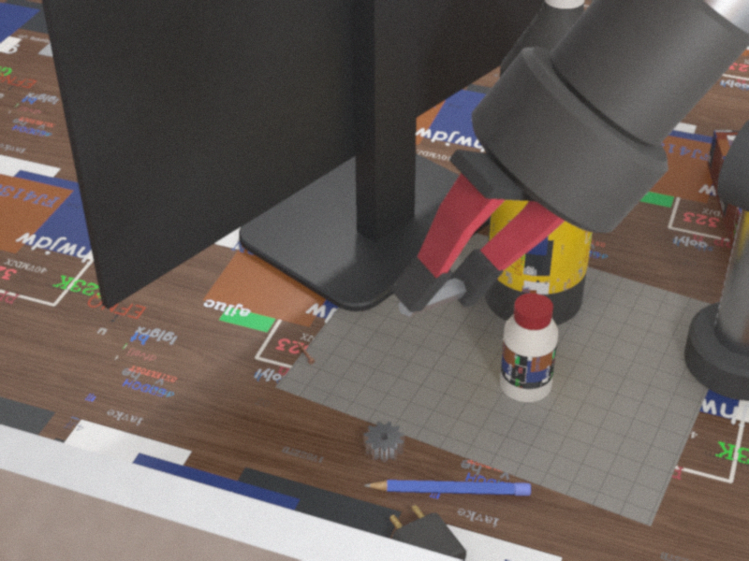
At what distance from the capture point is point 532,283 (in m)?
1.057

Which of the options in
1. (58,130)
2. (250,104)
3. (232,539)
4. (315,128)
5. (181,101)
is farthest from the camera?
(58,130)

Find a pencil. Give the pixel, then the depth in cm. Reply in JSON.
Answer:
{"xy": [453, 487], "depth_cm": 94.4}

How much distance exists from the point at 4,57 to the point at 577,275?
2.480 ft

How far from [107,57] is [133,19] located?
1.26 inches

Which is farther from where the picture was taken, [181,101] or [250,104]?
[250,104]

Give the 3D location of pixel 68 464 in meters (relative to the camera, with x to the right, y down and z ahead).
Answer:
(-0.121, 0.073, 0.492)

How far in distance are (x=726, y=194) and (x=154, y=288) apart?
1.675 ft

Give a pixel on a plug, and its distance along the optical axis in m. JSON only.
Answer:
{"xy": [429, 535], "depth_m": 0.898}

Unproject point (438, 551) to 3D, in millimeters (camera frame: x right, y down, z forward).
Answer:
(46, 193, 887)

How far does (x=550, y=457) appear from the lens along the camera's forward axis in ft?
3.203

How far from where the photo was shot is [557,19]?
925 mm

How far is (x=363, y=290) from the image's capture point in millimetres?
1114

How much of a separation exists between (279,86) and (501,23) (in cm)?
30.1

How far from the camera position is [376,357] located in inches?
41.83

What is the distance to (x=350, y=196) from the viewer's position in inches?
48.01

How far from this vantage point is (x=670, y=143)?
130.4 cm

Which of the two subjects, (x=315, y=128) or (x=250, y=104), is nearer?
(x=250, y=104)

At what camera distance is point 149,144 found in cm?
92.1
